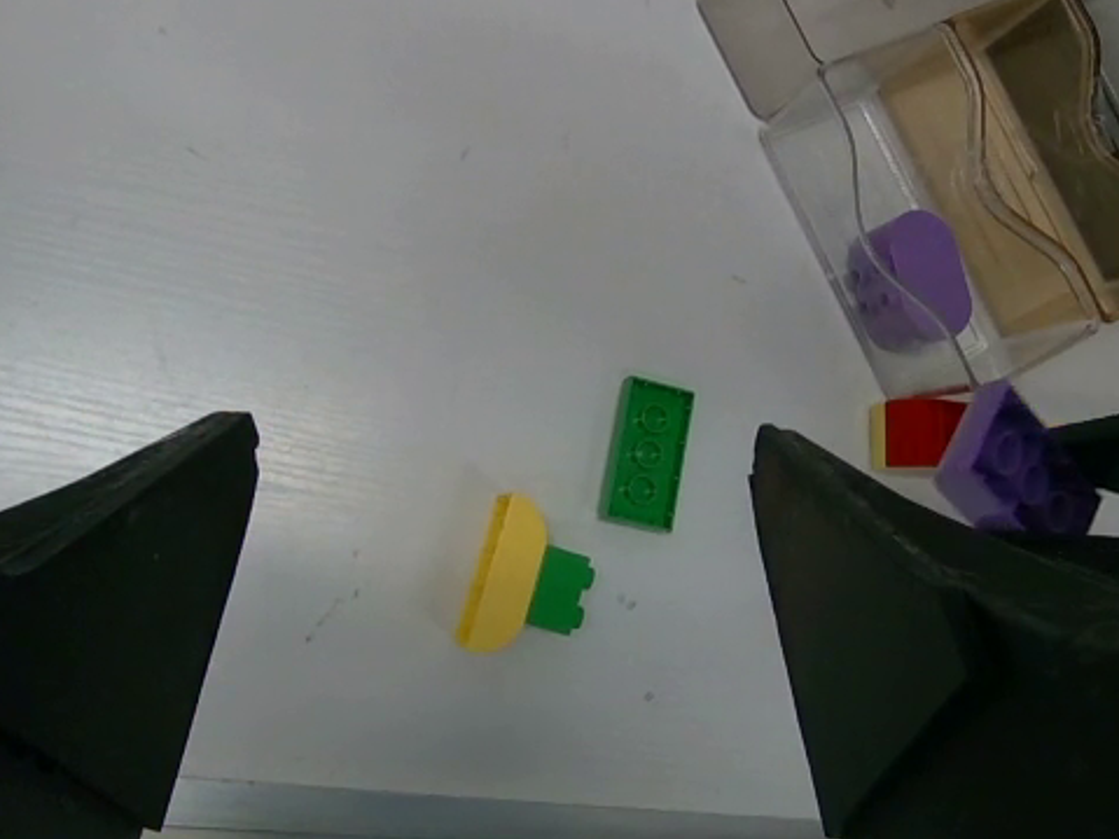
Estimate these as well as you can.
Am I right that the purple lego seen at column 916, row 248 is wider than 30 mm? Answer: Yes
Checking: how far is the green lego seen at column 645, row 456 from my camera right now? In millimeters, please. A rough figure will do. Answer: Roughly 407 mm.
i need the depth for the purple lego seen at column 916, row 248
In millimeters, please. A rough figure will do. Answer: Looks like 426 mm.
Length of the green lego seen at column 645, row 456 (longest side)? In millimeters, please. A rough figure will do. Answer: It comes to about 63 mm.
